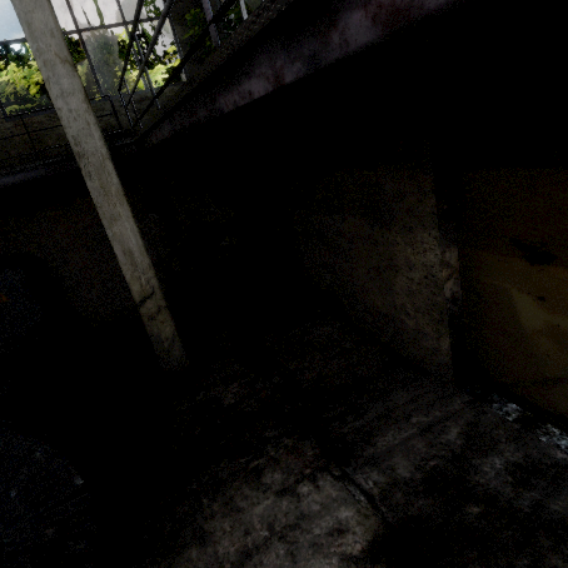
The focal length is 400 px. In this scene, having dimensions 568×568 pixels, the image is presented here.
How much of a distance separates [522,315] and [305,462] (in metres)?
2.92

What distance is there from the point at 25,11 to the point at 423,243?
229 inches

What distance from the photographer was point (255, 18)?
1.34m

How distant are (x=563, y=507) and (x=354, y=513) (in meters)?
1.85

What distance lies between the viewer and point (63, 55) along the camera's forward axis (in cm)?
531

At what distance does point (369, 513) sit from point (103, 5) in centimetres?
7963

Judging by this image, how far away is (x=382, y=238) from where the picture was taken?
18.3 ft

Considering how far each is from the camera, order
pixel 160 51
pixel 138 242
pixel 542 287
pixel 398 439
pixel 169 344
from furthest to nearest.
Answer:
1. pixel 160 51
2. pixel 169 344
3. pixel 138 242
4. pixel 398 439
5. pixel 542 287

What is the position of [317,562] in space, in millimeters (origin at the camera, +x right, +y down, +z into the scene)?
(302, 2530, 3678)

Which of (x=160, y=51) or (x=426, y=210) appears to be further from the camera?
(x=160, y=51)

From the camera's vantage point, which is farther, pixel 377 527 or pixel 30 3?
pixel 30 3

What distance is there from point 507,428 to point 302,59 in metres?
4.65

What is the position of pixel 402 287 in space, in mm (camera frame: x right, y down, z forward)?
(1638, 37, 5579)

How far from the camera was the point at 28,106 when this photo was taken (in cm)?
1189

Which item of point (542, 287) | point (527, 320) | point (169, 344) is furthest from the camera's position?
point (169, 344)

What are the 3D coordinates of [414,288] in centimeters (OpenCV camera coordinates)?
(173, 5, 533)

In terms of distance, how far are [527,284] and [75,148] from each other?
236 inches

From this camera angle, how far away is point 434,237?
15.2 feet

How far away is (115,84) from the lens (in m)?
12.6

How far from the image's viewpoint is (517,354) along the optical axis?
460 cm

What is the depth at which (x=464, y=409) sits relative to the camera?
4933 mm

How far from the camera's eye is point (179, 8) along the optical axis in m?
8.31
